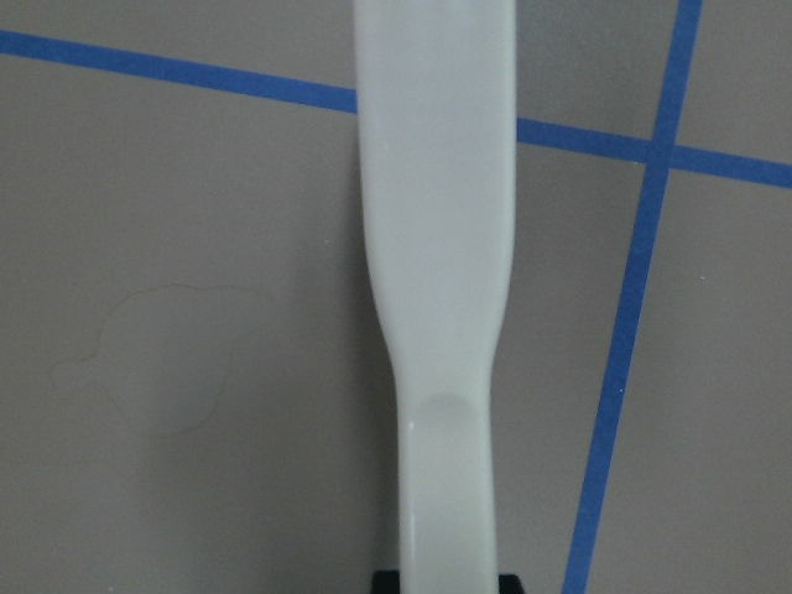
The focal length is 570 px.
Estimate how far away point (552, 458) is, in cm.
25.0
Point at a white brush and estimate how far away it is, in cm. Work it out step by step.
Position in the image: (436, 58)
Edges: (375, 297), (505, 296)
Span in pixels = sqrt((505 - 375)**2 + (297 - 296)**2) = 130 px
True span ~ 2.7 cm
Depth = focal length * true span / span in pixels = 570 * 2.7 / 130 = 11.8 cm
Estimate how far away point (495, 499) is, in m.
0.251
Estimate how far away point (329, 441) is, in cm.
25.3
